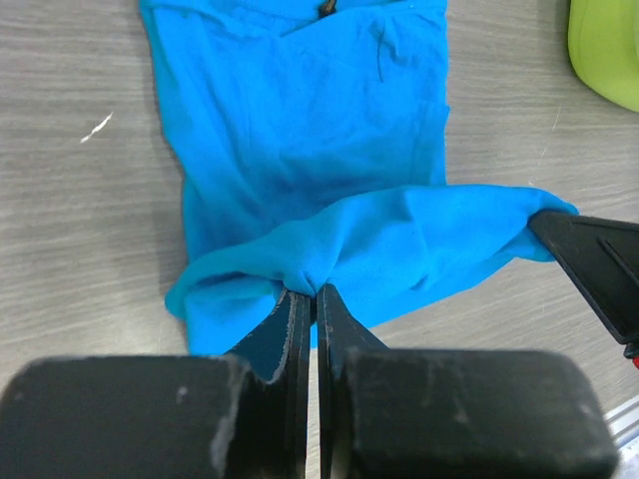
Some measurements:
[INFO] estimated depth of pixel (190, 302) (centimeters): 22
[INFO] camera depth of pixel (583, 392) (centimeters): 3
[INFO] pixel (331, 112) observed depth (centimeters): 28
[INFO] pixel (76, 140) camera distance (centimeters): 22
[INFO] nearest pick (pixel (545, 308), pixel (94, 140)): pixel (94, 140)
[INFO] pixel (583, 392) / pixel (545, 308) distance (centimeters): 47
